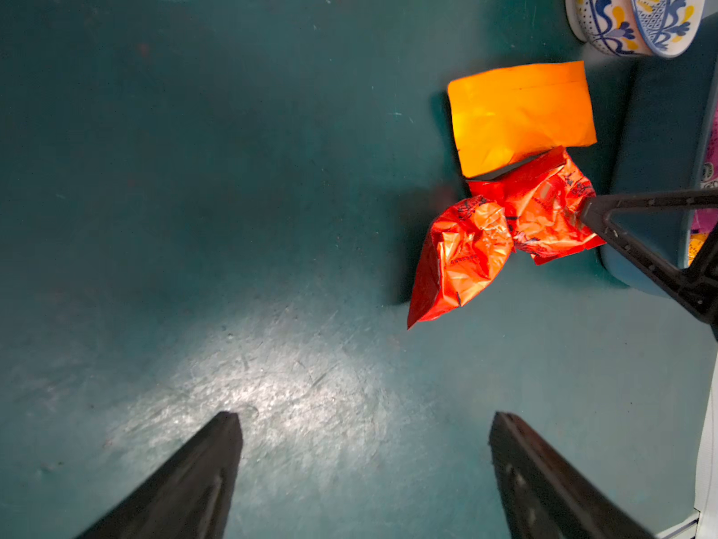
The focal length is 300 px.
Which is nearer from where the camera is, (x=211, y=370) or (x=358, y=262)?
(x=211, y=370)

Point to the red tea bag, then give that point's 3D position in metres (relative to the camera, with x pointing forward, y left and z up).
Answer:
[543, 209], at (0.177, -0.111, 0.034)

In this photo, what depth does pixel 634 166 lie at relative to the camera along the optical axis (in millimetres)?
252

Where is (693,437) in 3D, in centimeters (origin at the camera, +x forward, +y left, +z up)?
(44.8, -51.4, -24.1)

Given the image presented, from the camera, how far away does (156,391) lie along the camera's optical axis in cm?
13.6

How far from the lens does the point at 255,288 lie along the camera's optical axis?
0.149 metres

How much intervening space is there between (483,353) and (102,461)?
8.73 inches

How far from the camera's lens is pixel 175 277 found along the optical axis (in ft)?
0.440

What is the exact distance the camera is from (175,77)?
126 millimetres

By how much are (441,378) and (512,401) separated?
0.083 metres

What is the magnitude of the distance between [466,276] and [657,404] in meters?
0.418

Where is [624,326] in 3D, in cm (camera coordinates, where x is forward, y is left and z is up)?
(31.6, -28.7, -5.7)

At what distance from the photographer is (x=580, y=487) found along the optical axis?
0.067 meters

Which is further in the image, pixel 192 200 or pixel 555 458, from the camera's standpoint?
pixel 192 200

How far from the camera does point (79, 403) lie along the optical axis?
4.91 inches

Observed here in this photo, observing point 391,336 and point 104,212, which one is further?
point 391,336

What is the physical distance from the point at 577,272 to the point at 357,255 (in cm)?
22.2

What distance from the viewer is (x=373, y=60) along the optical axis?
162 millimetres

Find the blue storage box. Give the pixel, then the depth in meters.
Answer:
(658, 140), 0.239 meters
